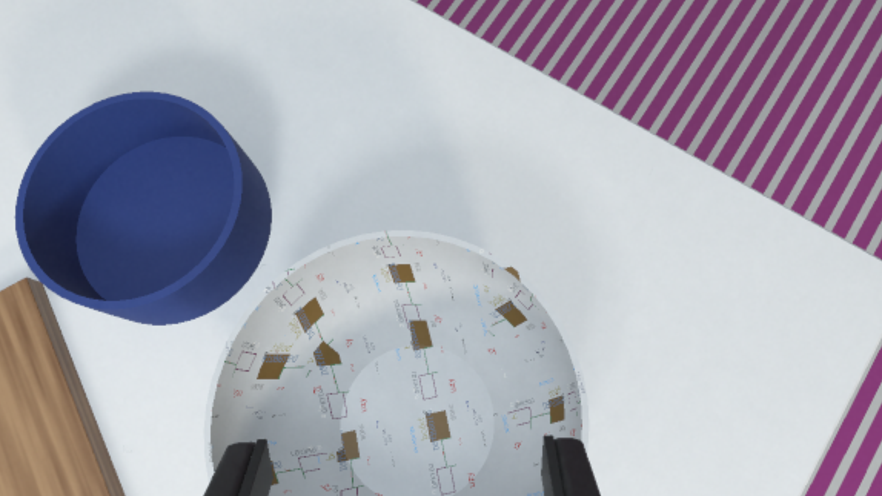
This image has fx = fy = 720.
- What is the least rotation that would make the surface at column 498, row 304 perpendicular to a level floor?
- 23°.
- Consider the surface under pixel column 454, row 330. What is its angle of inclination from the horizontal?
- 47°.
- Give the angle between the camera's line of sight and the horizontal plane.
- 74°.
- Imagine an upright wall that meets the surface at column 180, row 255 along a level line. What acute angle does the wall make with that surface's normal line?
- 0°.
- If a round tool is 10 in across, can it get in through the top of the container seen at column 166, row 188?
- Nope.
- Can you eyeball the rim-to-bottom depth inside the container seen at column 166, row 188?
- 2 in.
